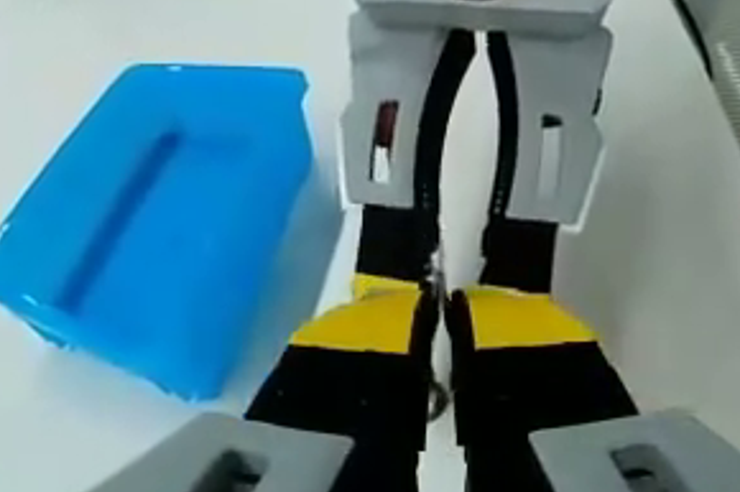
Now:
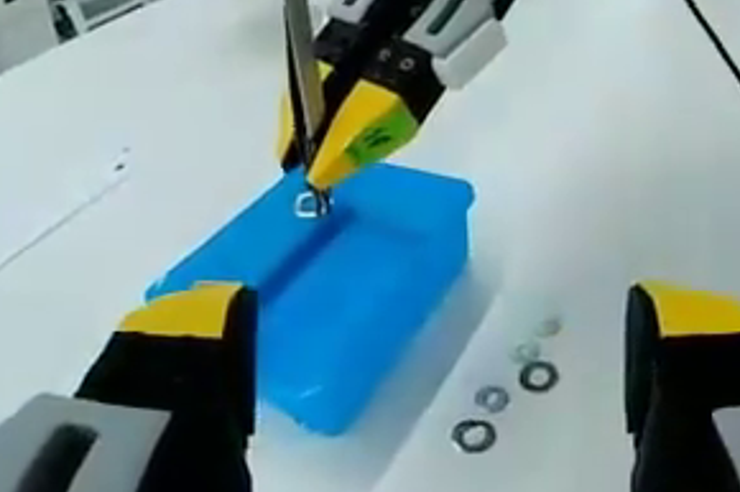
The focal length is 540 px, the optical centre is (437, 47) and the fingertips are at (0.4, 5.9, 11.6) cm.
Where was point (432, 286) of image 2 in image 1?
[278, 202]
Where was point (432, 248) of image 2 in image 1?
[269, 155]
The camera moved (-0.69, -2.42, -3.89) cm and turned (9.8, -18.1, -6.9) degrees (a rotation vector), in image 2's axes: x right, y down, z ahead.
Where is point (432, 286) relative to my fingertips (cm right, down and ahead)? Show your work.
In image 1: (278, 202)
Lens distortion: too large to triangulate
Depth ≈ 27.8 cm
Right of the camera ≈ -0.3 cm
Down from the camera ≈ 13.3 cm
Offset = (right, down, depth) - fingertips = (-0.3, 13.3, 27.8) - (0.4, 5.9, 11.6) = (-0.7, 7.4, 16.2) cm
Would closing now pinch that exact spot? no
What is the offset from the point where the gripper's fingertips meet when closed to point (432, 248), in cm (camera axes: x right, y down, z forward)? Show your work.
In image 1: (269, 155)
Lens distortion: too large to triangulate
Depth ≈ 27.3 cm
Right of the camera ≈ -0.3 cm
Down from the camera ≈ 10.7 cm
Offset = (right, down, depth) - fingertips = (-0.3, 10.7, 27.3) - (0.4, 5.9, 11.6) = (-0.7, 4.8, 15.7) cm
Would closing now pinch that exact spot? no
